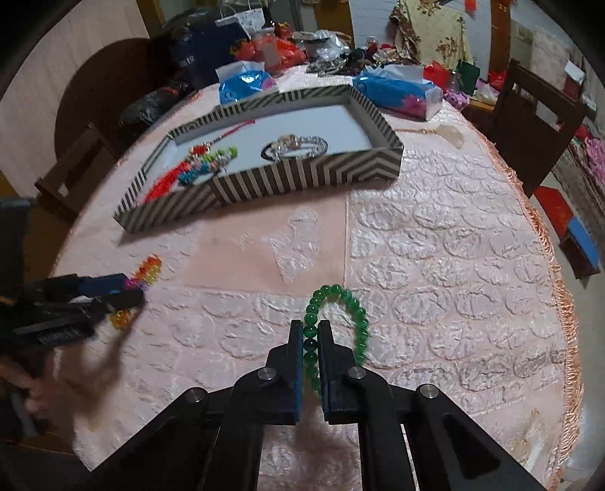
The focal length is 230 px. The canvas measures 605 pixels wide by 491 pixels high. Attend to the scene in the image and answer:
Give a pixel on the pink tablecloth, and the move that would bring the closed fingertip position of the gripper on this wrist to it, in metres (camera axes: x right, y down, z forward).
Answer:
(454,264), offset (0.113, -0.040, 0.022)

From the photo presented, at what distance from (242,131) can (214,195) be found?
0.178 m

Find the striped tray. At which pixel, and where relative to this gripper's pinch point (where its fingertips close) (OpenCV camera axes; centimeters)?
(303, 177), offset (-0.2, -11.9, 7.2)

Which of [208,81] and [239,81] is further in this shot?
[208,81]

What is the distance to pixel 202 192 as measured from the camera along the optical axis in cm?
20.2

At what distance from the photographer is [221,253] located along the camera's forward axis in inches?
7.57

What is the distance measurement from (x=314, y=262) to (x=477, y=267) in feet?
0.428

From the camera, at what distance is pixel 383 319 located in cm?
14.2

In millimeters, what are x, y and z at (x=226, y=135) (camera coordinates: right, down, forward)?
(-125, -213, 315)

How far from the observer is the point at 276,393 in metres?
0.073

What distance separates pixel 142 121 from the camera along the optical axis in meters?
0.602

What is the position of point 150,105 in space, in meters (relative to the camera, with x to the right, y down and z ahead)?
(-0.632, -0.667, 0.620)

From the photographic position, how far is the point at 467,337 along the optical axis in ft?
0.404

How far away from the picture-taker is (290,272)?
0.172 meters

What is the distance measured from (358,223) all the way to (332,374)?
13.2 centimetres

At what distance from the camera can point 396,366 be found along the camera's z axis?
126 millimetres

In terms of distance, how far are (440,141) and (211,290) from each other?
317 mm

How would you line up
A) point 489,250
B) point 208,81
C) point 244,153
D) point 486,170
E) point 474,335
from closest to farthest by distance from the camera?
point 474,335 → point 489,250 → point 486,170 → point 244,153 → point 208,81

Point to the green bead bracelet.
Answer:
(352, 321)

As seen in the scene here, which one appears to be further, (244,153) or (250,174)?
(244,153)
